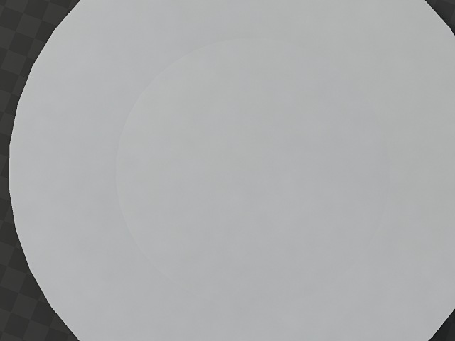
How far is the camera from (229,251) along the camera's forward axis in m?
0.695

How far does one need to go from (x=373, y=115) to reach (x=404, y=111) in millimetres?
14

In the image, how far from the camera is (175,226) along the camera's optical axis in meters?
0.696

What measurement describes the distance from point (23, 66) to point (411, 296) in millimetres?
204

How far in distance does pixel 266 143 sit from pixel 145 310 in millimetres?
93

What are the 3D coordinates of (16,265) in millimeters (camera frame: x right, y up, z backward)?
(-94, -42, -697)

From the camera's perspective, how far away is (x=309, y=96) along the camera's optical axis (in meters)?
0.707

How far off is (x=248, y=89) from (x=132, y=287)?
0.342 ft

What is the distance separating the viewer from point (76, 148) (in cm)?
69.6

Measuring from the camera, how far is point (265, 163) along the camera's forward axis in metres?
0.701

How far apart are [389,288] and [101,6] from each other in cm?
17.9

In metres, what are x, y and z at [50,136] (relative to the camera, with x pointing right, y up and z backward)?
(-0.079, 0.015, -0.692)

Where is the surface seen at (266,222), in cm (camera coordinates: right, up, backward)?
(1.7, -2.3, -69.7)

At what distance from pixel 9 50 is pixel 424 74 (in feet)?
0.620

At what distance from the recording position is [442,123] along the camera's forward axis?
27.40 inches

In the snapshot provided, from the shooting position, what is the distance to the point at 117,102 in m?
0.703

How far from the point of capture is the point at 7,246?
69.8 cm

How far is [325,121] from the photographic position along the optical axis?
705 millimetres
